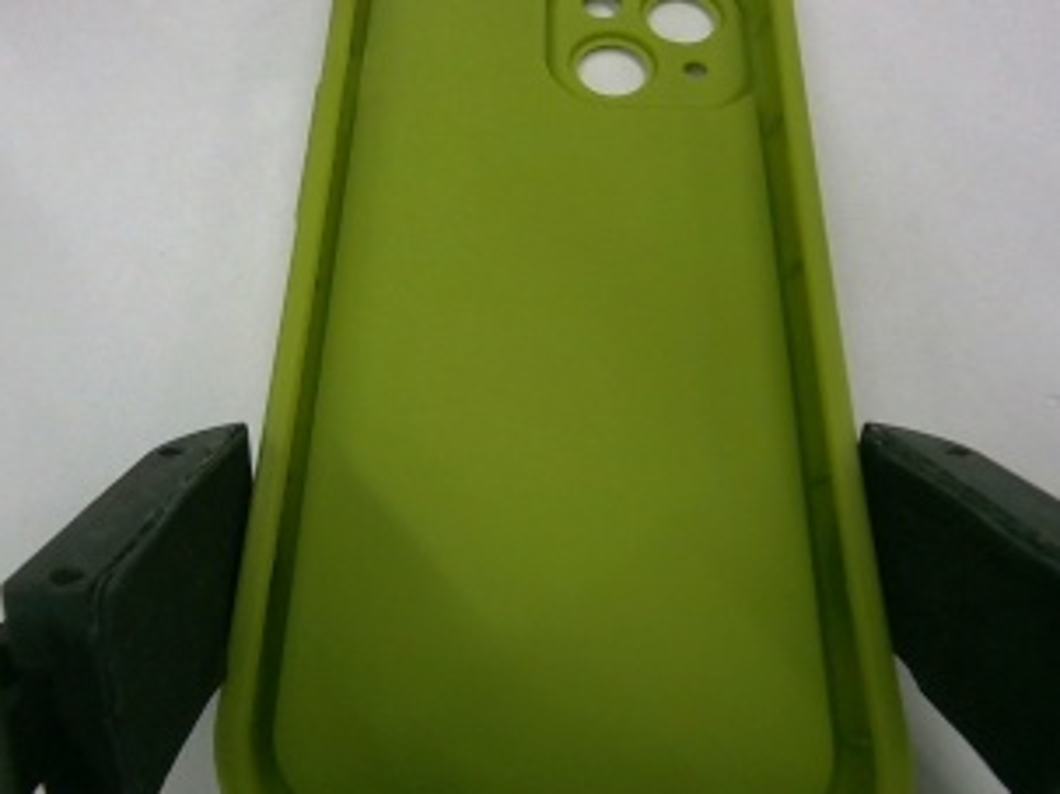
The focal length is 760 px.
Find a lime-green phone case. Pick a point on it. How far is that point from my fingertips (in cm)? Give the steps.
Where the fingertips would meet: at (544, 463), depth ≈ 11.2 cm
Lime-green phone case: at (561, 648), depth ≈ 8.2 cm
Forward = object depth - fingertip depth = 8.2 - 11.2 = -3.0 cm
Right of the fingertips ≈ -0.1 cm
Down from the fingertips ≈ 1.8 cm
Distance = √(forward² + right² + down²) = √((-3.0)² + (-0.1)² + 1.8²) = 3.5 cm
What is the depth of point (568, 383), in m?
0.093
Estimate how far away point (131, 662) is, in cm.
6.2
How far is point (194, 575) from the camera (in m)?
0.073
